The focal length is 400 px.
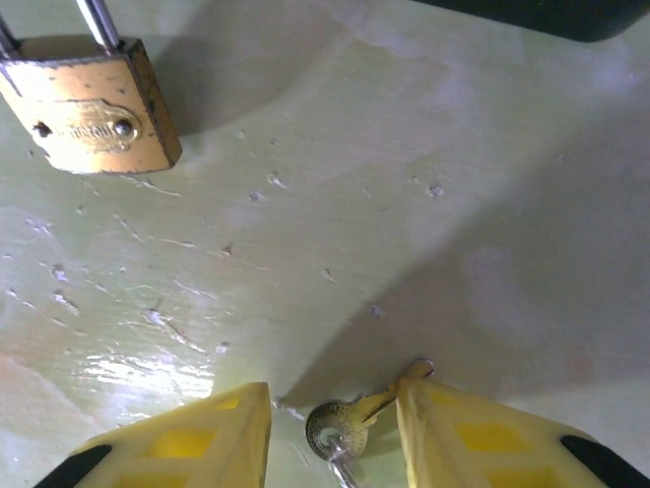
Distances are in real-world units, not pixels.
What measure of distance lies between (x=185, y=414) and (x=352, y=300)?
0.043 m

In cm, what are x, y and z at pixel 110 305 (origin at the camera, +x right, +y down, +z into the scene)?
(-5.5, 1.5, 9.8)

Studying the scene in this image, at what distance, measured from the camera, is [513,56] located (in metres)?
0.091

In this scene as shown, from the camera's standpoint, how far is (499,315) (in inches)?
3.66

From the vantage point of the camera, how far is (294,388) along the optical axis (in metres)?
0.096

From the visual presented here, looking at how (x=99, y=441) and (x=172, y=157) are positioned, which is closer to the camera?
(x=99, y=441)

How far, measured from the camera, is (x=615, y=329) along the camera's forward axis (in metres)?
0.092

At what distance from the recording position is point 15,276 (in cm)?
10.0

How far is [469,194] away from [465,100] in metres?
0.022

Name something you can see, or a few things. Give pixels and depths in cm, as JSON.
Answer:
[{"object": "table", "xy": [458, 202], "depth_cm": 9.3}, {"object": "padlock", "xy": [86, 107], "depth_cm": 7.6}, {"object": "key", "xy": [346, 426], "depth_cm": 9.4}]

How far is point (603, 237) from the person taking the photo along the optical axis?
91 millimetres

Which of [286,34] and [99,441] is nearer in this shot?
[99,441]

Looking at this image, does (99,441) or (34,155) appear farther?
(34,155)

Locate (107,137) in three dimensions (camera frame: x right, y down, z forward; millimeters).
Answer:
(-46, -22, 81)

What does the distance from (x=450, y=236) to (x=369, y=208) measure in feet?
0.066

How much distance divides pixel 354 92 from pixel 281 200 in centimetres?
3.1

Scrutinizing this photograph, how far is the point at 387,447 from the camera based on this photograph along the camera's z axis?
9.5 centimetres

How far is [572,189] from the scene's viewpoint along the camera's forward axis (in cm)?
9.1
